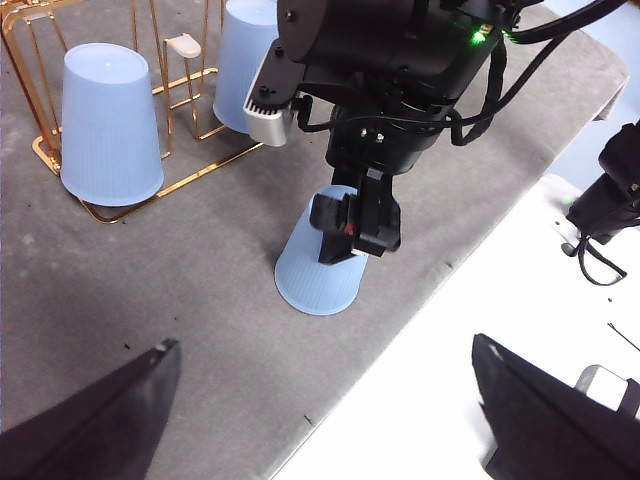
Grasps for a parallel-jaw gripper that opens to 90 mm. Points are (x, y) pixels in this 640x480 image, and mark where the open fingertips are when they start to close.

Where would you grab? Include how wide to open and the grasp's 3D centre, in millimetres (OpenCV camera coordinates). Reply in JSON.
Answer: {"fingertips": [[160, 71], [190, 59]], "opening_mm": 31, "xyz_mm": [-131, -151, 393]}

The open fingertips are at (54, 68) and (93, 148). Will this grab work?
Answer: No

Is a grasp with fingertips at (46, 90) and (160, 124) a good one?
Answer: Yes

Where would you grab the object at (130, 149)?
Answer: [[58, 87], [158, 115]]

